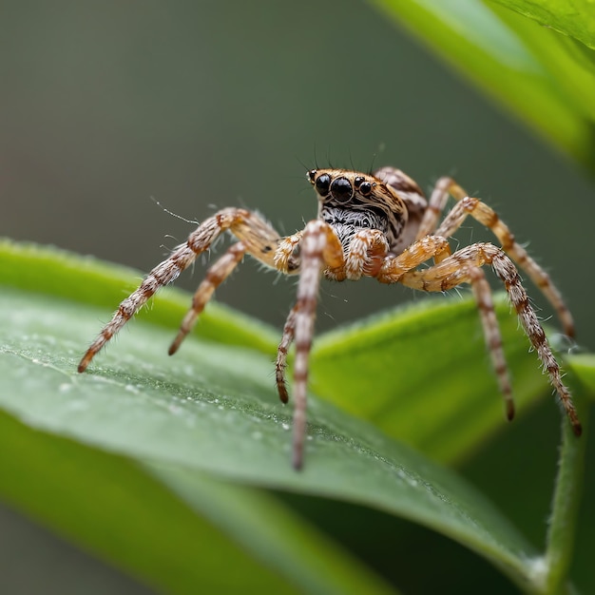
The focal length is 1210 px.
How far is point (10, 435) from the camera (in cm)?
3.1
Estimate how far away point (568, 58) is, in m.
0.028
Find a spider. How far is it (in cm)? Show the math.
Location: (355, 251)
Opposite edges: (158, 266), (546, 274)
Apparent size = sqrt((546 - 158)^2 + (274 - 266)^2) = 388 px
True size ≈ 1.2 cm
Depth = focal length * true size / apparent size = 1210 * 1.2 / 388 = 3.7 cm
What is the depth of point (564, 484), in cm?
2.7
